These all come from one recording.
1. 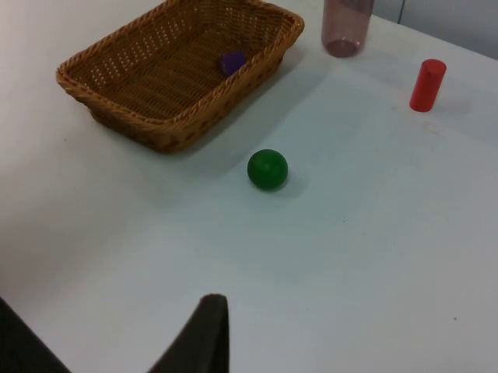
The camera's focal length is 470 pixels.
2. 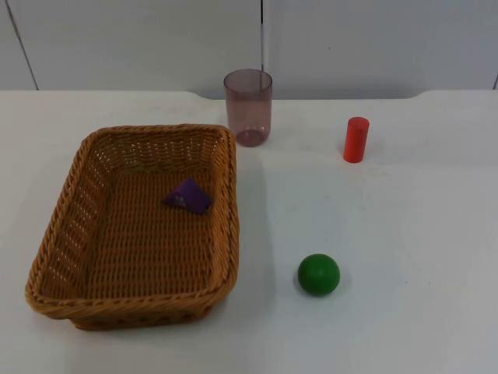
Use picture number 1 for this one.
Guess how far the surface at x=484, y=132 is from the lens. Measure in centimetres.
59.0 centimeters
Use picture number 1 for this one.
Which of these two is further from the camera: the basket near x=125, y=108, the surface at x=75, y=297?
the basket near x=125, y=108
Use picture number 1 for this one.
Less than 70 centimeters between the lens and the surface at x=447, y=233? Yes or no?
yes
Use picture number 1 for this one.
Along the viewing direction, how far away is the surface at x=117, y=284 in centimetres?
45.1 centimeters
